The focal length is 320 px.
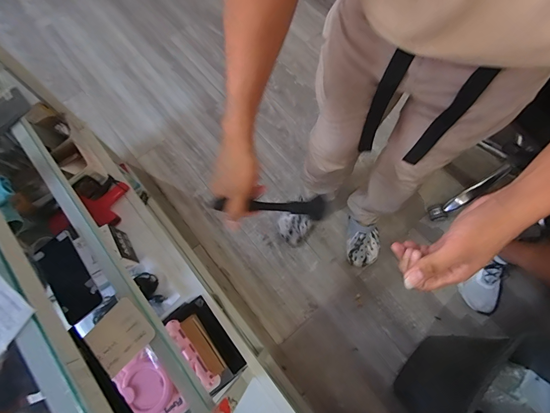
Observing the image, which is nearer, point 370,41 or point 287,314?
point 370,41

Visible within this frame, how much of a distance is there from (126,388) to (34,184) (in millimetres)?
555

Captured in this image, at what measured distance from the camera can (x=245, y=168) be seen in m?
0.453

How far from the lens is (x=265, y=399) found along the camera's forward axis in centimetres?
74.8

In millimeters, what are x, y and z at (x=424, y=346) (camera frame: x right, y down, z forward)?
(466, 436, 1008)

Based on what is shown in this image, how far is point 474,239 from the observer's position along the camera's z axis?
334 mm

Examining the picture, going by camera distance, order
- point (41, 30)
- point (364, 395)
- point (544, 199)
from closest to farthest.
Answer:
point (544, 199) → point (364, 395) → point (41, 30)

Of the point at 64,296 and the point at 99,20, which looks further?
the point at 99,20

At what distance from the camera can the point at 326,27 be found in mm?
569

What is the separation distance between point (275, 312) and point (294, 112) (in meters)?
0.851

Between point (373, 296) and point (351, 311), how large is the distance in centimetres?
9.2

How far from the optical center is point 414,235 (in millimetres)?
1171

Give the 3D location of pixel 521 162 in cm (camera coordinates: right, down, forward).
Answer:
(81.0, -14.5, 106.2)

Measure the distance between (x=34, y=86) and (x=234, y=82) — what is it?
2.379 ft

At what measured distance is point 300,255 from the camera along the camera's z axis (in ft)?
3.839

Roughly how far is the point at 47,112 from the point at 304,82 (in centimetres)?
94.4

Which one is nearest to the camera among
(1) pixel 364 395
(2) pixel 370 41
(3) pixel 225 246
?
(2) pixel 370 41

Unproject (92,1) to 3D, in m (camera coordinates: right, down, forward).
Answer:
(-0.887, -0.994, 1.568)

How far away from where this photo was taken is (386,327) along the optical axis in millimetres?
1082

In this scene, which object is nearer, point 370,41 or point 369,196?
point 370,41

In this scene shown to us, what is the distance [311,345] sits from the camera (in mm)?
1062

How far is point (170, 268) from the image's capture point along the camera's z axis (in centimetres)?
91.8

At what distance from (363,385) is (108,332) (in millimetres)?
808
